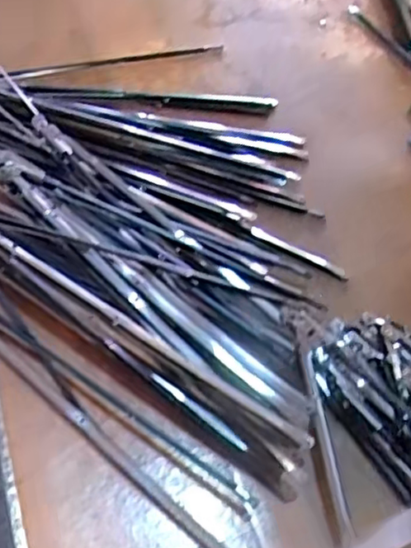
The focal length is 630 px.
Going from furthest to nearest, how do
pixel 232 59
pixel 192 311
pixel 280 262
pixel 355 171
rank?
pixel 232 59 → pixel 355 171 → pixel 280 262 → pixel 192 311

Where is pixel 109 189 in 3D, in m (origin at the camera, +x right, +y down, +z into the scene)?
(-0.048, -0.042, 0.310)

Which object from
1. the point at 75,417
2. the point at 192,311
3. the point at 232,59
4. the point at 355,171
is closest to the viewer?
the point at 75,417

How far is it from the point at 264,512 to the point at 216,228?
13.8 cm

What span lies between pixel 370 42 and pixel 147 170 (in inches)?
8.39

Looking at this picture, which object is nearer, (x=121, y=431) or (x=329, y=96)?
(x=121, y=431)

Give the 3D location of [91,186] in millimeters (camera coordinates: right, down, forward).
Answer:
(-56, -43, 305)

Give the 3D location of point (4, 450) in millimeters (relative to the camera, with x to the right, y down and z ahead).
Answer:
(-79, 69, 240)

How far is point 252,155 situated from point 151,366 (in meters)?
0.147

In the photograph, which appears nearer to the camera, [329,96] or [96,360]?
[96,360]

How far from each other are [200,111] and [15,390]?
200mm

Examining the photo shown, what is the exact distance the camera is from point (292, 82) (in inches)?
15.96

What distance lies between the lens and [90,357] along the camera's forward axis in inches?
10.55

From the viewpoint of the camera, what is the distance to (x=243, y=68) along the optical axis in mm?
413

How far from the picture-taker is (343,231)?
0.334 meters

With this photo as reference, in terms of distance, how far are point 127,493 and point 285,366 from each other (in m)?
0.083

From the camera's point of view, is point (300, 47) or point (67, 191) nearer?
point (67, 191)

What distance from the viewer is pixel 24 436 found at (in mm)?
247

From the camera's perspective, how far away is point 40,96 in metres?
0.346

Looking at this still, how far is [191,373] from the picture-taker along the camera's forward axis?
0.265m

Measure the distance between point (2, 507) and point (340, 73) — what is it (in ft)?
1.092

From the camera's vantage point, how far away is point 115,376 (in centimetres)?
26.5

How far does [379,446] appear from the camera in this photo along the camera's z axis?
254 mm
